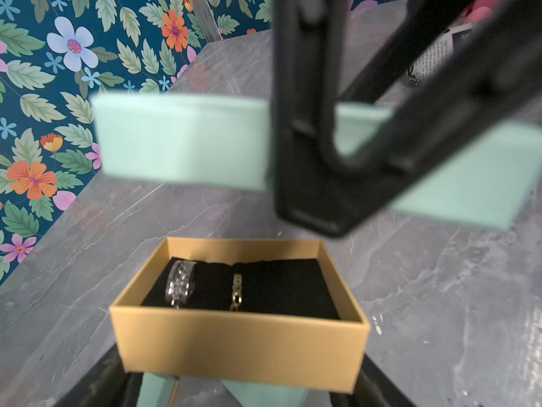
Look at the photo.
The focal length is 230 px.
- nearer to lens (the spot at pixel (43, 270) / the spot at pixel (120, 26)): The spot at pixel (43, 270)
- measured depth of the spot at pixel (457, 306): 0.19 m
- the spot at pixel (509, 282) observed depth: 0.19 m
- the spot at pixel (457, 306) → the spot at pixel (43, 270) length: 0.55 m
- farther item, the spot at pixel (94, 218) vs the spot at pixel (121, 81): The spot at pixel (121, 81)
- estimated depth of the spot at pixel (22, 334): 0.28 m
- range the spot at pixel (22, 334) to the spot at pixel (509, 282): 0.55 m
